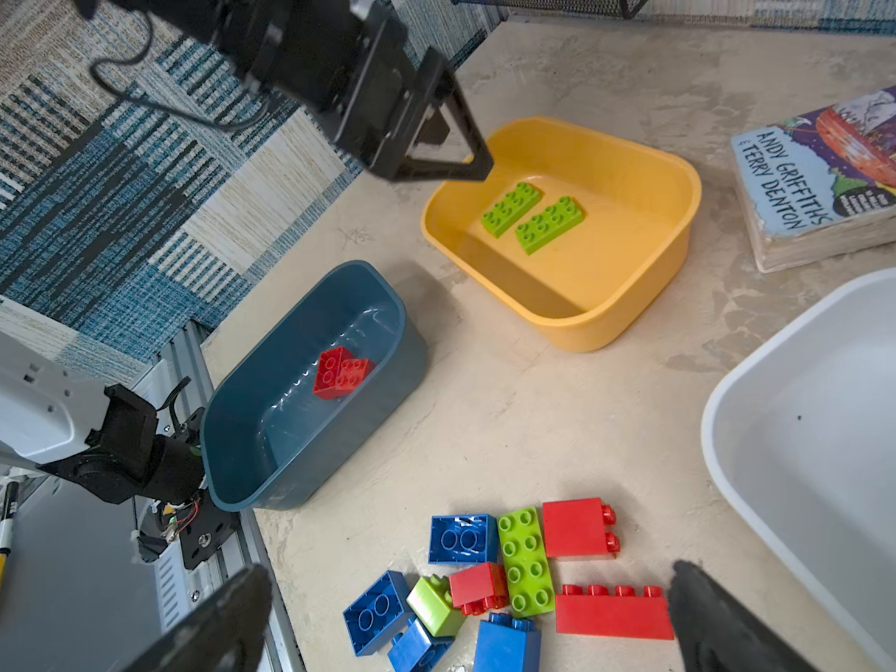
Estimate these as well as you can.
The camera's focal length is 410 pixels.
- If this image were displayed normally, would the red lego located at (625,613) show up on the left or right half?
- Right.
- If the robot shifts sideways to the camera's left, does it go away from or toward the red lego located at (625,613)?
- Away from.
